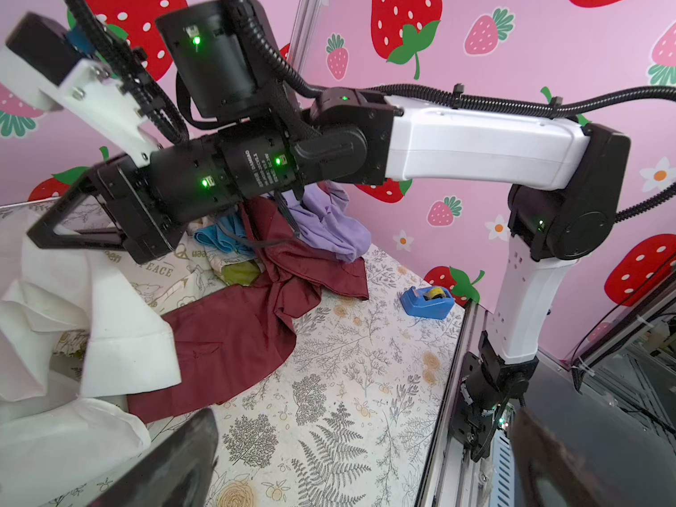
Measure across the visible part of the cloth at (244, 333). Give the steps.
True span ~ 14.0 cm
Edges: (216, 292), (272, 372)
Span in the image = sqrt((272 - 216)**2 + (372 - 292)**2) = 98 px
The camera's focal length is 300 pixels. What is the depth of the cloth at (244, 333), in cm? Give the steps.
Distance from the camera = focal length * true span / span in the image = 300 * 14.0 / 98 = 42.9 cm
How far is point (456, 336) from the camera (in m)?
0.66
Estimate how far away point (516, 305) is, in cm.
40.0
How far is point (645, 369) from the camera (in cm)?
92.3
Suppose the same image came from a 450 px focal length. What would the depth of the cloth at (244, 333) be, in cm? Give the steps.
Distance from the camera = focal length * true span / span in the image = 450 * 14.0 / 98 = 64.3 cm
